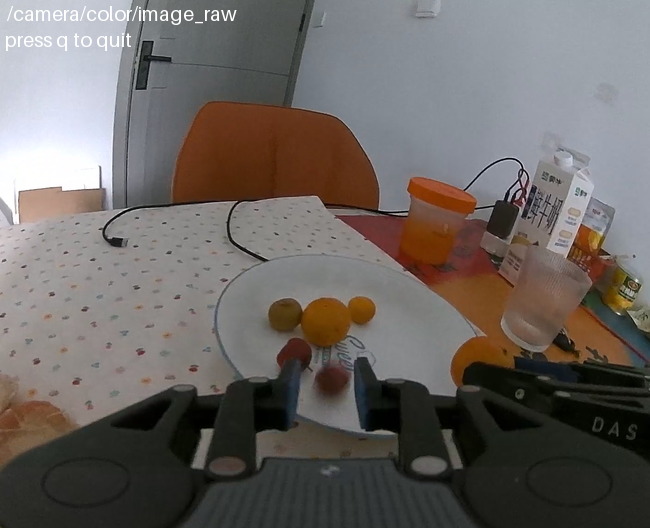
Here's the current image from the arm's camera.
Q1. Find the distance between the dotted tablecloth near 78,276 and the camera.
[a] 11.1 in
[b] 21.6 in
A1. a

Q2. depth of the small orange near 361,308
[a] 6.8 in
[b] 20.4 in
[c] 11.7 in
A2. c

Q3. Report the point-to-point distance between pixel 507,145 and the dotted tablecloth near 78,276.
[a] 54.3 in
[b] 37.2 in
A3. b

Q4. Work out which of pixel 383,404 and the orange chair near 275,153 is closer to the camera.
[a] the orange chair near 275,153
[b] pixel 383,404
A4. b

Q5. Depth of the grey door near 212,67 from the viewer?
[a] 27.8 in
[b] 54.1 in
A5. b

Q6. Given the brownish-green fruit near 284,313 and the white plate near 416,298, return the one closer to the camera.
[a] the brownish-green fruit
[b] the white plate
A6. a

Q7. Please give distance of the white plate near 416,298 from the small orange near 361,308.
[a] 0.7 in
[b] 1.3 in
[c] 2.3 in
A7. c

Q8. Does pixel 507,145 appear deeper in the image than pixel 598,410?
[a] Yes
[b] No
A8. a

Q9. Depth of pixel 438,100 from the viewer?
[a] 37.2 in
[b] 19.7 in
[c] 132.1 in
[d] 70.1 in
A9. a

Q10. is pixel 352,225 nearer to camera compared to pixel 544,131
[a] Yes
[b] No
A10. a

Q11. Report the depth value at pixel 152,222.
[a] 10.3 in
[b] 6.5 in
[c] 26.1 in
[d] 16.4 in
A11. d

